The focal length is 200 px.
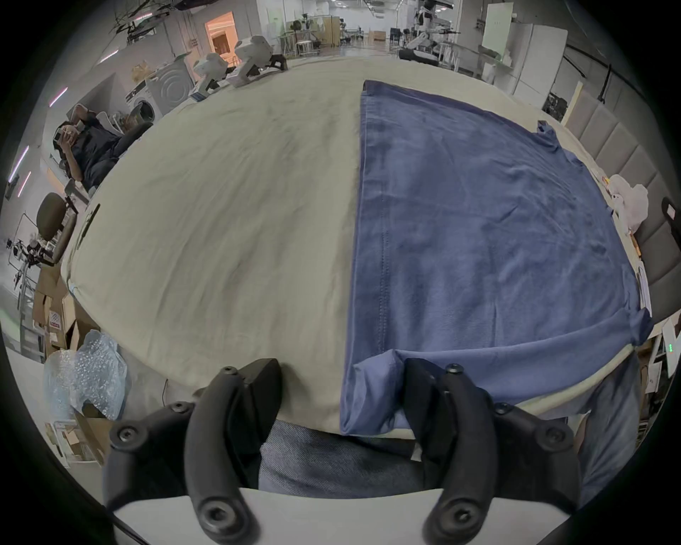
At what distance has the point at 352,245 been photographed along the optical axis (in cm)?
13.0

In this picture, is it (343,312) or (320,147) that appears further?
(320,147)

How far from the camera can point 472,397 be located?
5.6cm

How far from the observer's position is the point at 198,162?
0.623ft

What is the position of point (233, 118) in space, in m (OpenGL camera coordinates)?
(-0.180, 0.259, -0.240)

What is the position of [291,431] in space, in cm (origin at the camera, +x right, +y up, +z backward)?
(-3.1, -10.0, -9.8)

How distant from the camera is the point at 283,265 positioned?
127 mm

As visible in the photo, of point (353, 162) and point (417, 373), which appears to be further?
point (353, 162)

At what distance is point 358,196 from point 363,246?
45 millimetres

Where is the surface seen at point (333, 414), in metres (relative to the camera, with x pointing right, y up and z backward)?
(-0.004, -0.081, -0.097)

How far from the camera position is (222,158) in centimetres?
18.5

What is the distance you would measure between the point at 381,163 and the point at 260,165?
0.116 metres

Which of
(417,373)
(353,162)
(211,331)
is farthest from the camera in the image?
(353,162)

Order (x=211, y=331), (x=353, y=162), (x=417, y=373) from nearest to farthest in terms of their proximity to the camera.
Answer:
(x=417, y=373) < (x=211, y=331) < (x=353, y=162)

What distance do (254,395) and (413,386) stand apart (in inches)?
3.10

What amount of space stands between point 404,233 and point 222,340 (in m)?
0.140

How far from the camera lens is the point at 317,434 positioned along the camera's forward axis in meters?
0.097

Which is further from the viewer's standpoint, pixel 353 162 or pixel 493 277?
pixel 353 162

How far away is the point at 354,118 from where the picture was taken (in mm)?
203

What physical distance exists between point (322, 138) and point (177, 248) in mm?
179

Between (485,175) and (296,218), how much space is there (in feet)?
0.643

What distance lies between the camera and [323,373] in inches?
4.03

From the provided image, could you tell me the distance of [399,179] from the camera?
0.501 ft
